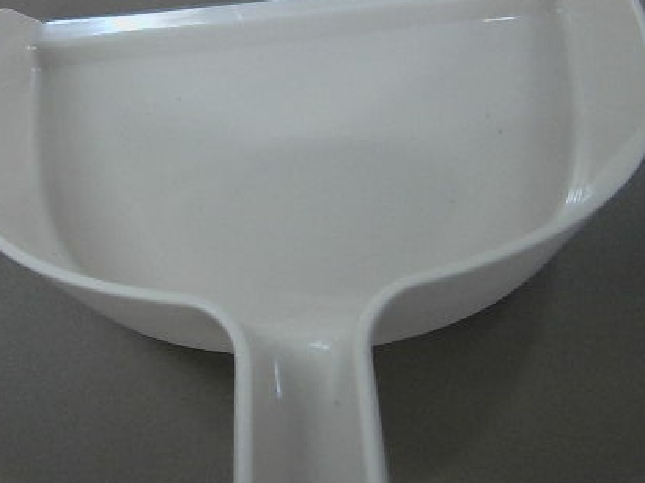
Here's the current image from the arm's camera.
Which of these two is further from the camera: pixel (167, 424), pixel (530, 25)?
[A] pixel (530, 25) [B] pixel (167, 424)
[A]
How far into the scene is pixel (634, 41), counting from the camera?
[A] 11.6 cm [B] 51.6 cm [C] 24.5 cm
[C]
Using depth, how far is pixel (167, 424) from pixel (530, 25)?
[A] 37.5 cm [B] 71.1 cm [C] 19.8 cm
[C]
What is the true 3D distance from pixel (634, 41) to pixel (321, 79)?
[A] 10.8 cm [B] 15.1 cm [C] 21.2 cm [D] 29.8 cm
[A]
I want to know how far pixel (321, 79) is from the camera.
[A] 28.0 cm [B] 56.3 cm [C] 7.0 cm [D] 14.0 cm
[A]
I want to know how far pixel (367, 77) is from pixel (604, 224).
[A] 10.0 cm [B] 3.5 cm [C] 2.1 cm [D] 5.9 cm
[A]
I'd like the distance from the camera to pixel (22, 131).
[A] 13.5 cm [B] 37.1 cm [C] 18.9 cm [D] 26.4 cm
[D]
